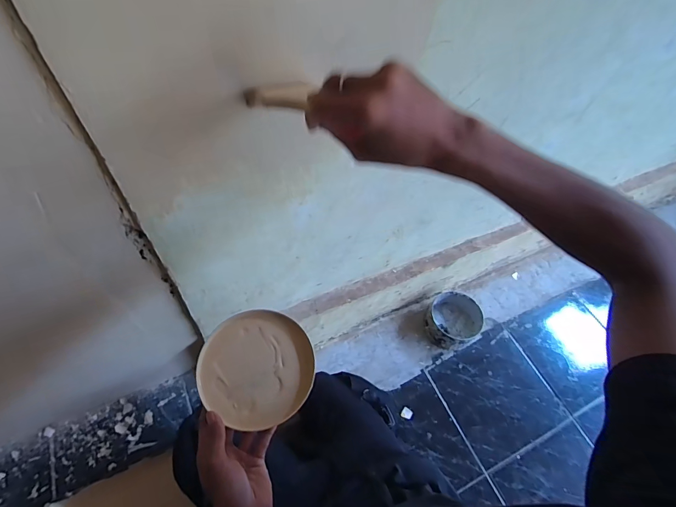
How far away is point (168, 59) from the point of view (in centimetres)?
34.6

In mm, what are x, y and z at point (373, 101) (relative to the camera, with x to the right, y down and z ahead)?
(26, -109, 265)

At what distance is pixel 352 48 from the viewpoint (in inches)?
15.46

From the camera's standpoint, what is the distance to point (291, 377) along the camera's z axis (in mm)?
484

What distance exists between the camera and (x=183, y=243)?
546 millimetres

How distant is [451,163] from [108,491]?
34.83 inches

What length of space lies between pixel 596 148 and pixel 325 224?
32.67 inches

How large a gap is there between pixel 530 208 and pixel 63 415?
1.059 m

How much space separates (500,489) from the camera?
0.858 meters

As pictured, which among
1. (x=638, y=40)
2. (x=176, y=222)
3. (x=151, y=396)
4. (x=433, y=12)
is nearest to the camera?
(x=433, y=12)

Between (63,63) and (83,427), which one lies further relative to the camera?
(83,427)

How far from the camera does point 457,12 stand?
1.472 feet

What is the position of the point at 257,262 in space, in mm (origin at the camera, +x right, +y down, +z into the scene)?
(-147, 16, 673)

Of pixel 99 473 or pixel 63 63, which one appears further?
pixel 99 473

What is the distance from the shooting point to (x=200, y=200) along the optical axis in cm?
50.3

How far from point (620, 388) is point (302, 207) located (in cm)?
46.4

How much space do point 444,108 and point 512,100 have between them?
410 millimetres

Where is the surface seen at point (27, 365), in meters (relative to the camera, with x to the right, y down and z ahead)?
(-0.563, 0.203, 0.666)

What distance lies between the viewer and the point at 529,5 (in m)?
0.479

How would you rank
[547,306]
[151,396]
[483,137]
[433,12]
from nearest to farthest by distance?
[483,137]
[433,12]
[151,396]
[547,306]

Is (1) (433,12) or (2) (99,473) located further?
(2) (99,473)

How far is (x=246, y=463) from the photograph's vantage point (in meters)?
0.445

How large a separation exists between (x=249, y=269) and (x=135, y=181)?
0.913 ft
